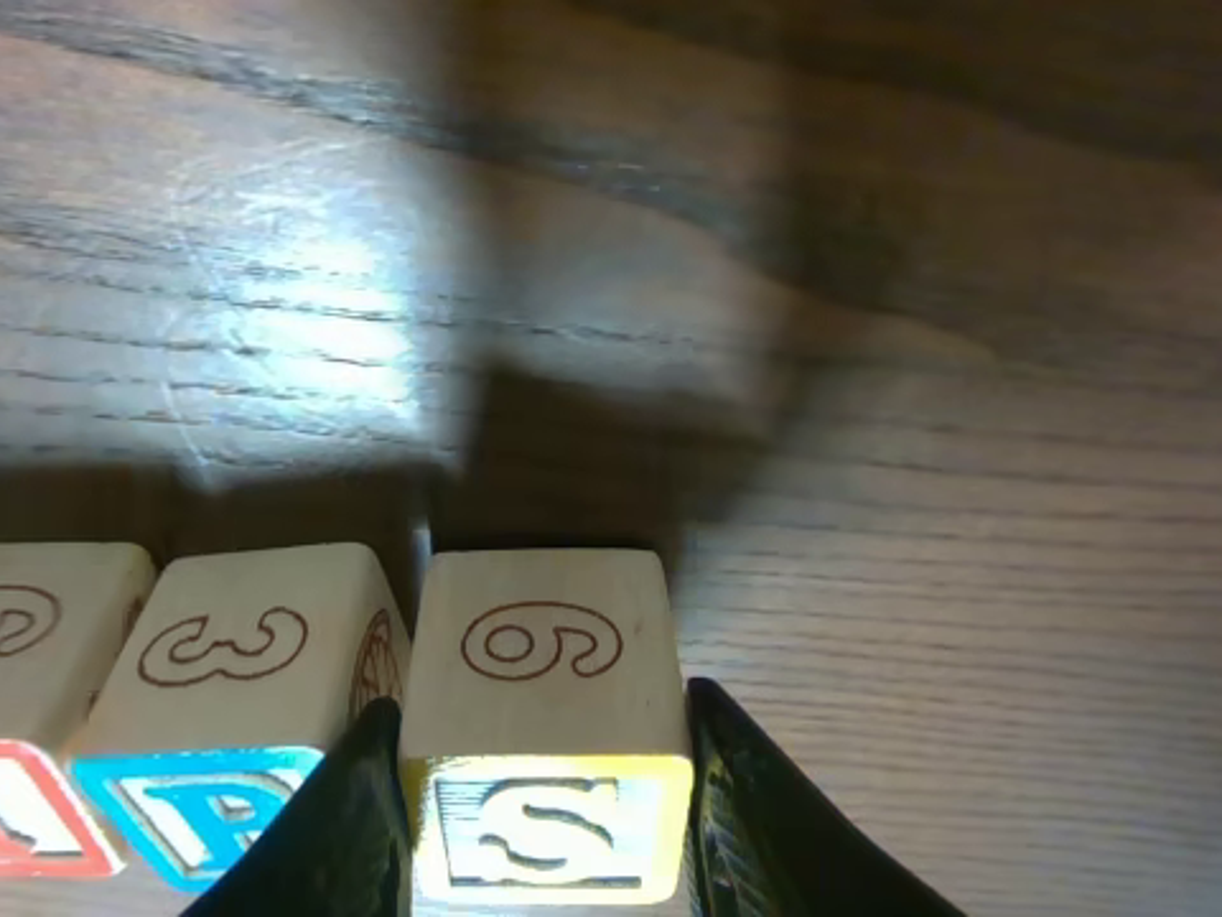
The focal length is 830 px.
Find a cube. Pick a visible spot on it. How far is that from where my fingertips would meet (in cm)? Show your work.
Where the fingertips would meet: at (519, 758), depth ≈ 9.5 cm
Cube: at (543, 737), depth ≈ 8.3 cm
Ahead = object depth − fingertip depth = 8.3 − 9.5 = -1.2 cm
Right of the fingertips ≈ 0.2 cm
Down from the fingertips ≈ -0.6 cm
Straight-line distance = √(ahead² + right² + down²) = √((-1.2)² + 0.2² + (-0.6)²) = 1.4 cm
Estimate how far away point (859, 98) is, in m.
0.073
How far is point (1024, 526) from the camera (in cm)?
10.3
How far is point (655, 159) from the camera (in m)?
0.077
